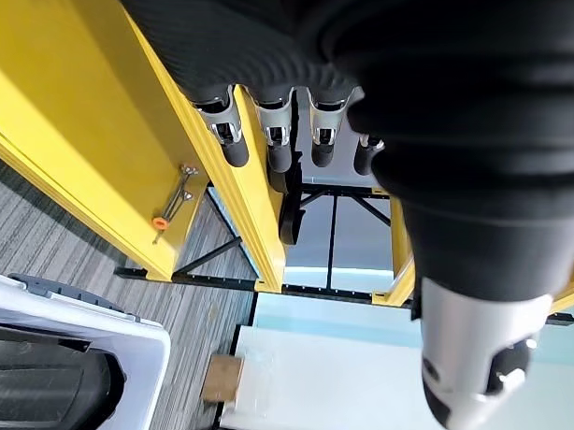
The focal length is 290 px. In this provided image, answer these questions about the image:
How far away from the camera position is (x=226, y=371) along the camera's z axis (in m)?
1.433

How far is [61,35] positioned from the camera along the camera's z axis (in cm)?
53.0

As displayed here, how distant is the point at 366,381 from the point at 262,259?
1.321m

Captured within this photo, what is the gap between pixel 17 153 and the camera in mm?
475

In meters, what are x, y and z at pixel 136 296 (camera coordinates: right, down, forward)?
(-0.490, 0.268, 0.959)

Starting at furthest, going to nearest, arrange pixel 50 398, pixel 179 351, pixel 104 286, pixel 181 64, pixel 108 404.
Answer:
pixel 179 351 → pixel 104 286 → pixel 108 404 → pixel 50 398 → pixel 181 64

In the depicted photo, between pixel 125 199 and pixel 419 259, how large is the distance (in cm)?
73.3

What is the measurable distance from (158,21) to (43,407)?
1.545 ft

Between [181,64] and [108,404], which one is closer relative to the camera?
[181,64]

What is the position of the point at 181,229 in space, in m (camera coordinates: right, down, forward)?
(-0.316, 0.045, 0.894)

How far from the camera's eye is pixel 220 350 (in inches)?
61.67

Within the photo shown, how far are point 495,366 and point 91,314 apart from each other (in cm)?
39.7

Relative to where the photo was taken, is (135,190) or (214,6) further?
(135,190)

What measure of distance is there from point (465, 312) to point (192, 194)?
0.948 m

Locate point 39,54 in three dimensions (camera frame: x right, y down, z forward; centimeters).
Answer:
(-39.8, -25.8, 49.5)

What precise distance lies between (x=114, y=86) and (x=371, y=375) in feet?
5.615

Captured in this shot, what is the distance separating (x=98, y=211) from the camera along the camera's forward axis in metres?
0.608

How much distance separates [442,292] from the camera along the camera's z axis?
60 millimetres

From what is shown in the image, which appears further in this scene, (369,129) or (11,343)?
(11,343)

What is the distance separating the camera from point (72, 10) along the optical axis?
0.547 meters

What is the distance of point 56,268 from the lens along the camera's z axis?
71.1cm

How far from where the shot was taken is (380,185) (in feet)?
0.223

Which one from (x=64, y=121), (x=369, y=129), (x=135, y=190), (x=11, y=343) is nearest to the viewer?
(x=369, y=129)
